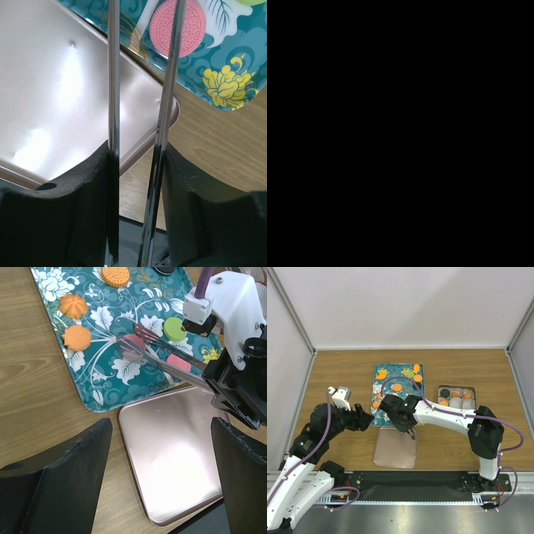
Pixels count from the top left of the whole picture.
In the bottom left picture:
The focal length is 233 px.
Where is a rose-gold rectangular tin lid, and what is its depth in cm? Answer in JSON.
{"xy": [173, 459], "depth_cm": 36.3}
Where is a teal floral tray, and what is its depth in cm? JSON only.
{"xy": [97, 370], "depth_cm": 34.9}
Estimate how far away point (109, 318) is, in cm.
37.6
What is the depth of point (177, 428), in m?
0.378
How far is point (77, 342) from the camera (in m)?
0.336
